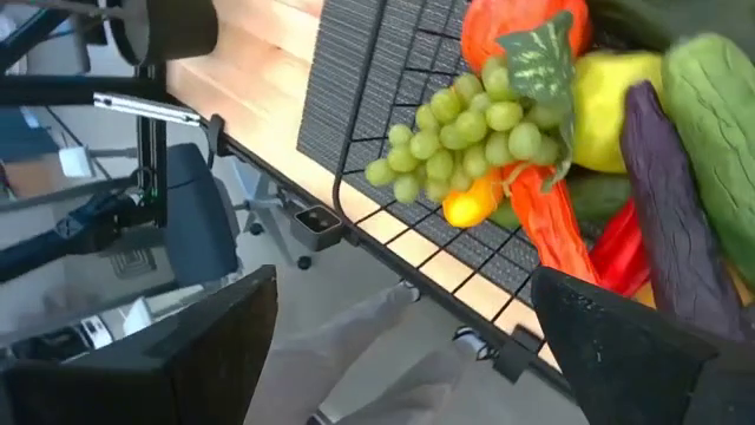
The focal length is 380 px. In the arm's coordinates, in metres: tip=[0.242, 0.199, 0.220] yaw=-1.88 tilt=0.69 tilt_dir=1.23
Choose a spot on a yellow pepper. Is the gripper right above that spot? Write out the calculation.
Yellow pepper: at (609, 71)
Going straight down, the gripper lands at: (559, 182)
Gap right in the picture ≈ 0.011 m
Gap up in the picture ≈ 0.060 m
Picture right, in the arm's axes = (cos(yaw), sin(yaw)) = (cos(-1.88), sin(-1.88)) = (-0.304, -0.953)
Picture up, in the arm's axes = (-sin(yaw), cos(yaw)) = (0.953, -0.304)
Move = gap right × picture right + gap up × picture up = 0.011 × (-0.304, -0.953) + 0.060 × (0.953, -0.304) = (0.054, -0.029) m
New position = tip + move = (0.242, 0.199) + (0.054, -0.029) = (0.296, 0.170) m
Distance to move = √(0.054² + (-0.029)²) = 0.061 m
Lined up (within 0.02 m)? 0.061 ≥ 0.02, so no
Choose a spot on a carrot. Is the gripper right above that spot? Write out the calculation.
Carrot: at (544, 210)
Going straight down, the gripper lands at: (559, 182)
Gap right in the picture ≈ -0.006 m
Gap up in the picture ≈ -0.020 m
Picture right, in the arm's axes = (cos(yaw), sin(yaw)) = (cos(-1.88), sin(-1.88)) = (-0.304, -0.953)
Picture up, in the arm's axes = (-sin(yaw), cos(yaw)) = (0.953, -0.304)
Move = gap right × picture right + gap up × picture up = -0.006 × (-0.304, -0.953) + (-0.020) × (0.953, -0.304) = (-0.017, 0.012) m
New position = tip + move = (0.242, 0.199) + (-0.017, 0.012) = (0.225, 0.211) m
Distance to move = √((-0.017)² + 0.012²) = 0.021 m
Lined up (within 0.02 m)? 0.021 ≥ 0.02, so no
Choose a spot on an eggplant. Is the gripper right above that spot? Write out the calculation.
Eggplant: at (696, 295)
Going straight down, the gripper lands at: (559, 182)
Gap right in the picture ≈ 0.071 m
Gap up in the picture ≈ -0.039 m
Picture right, in the arm's axes = (cos(yaw), sin(yaw)) = (cos(-1.88), sin(-1.88)) = (-0.304, -0.953)
Picture up, in the arm's axes = (-sin(yaw), cos(yaw)) = (0.953, -0.304)
Move = gap right × picture right + gap up × picture up = 0.071 × (-0.304, -0.953) + (-0.039) × (0.953, -0.304) = (-0.059, -0.056) m
New position = tip + move = (0.242, 0.199) + (-0.059, -0.056) = (0.183, 0.143) m
Distance to move = √((-0.059)² + (-0.056)²) = 0.081 m
Lined up (within 0.02 m)? 0.081 ≥ 0.02, so no
